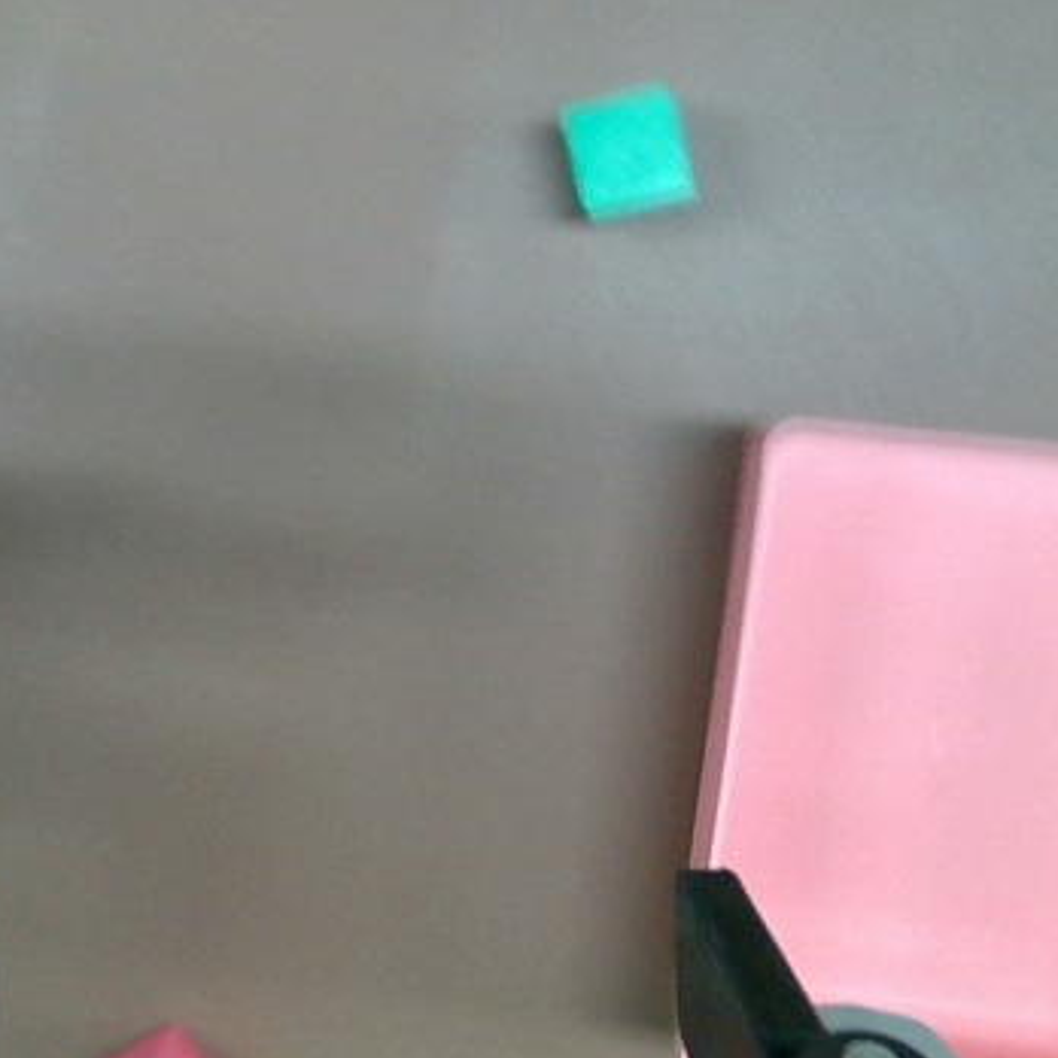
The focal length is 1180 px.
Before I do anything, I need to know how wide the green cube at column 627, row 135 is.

4.9 centimeters

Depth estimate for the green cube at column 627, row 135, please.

52.7 centimeters

